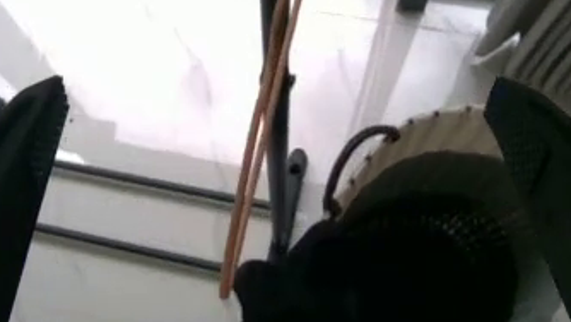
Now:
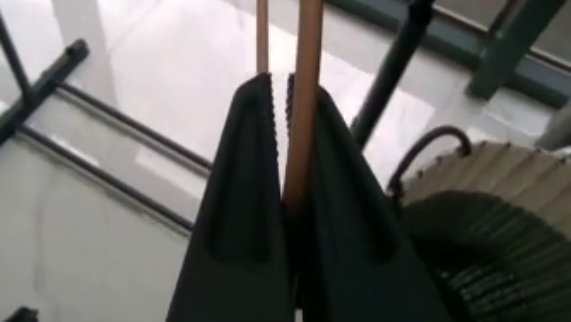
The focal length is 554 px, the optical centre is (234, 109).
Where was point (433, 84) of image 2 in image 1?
[363, 13]
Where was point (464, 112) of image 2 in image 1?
[402, 31]
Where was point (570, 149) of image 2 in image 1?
[517, 38]
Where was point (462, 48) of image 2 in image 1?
out of view
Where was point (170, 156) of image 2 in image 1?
[121, 185]
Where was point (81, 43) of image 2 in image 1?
out of view
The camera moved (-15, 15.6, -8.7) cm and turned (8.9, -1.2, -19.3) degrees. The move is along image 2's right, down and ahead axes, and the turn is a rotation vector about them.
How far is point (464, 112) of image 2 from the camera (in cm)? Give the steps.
Match in image 1: (402, 31)
Lens distortion: small
With the camera's turn undone = (402, 31) rotated by (-8.9, 1.2, 19.3) degrees = (416, 178)
Disparity in y = 178 - 112 = 66 px
Pixels from centre = 178 - 109 = 69 px
Depth = (focal length * move down - pixels from centre * move ahead) / disparity = (554 * 15.6 - 69 * (-8.7)) / 66 = (8642.4 - (-600.3)) / 66 = 9242.7 / 66 = 140.0 cm
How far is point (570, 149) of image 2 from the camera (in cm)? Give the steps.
Match in image 1: (517, 38)
Lens distortion: small
With the camera's turn undone = (517, 38) rotated by (-8.9, 1.2, 19.3) degrees = (526, 223)
Disparity in y = 223 - 149 = 74 px
Pixels from centre = 223 - 109 = 114 px
Depth = (focal length * move down - pixels from centre * move ahead) / disparity = (554 * 15.6 - 114 * (-8.7)) / 74 = (8642.4 - (-991.8)) / 74 = 9634.2 / 74 = 130.2 cm
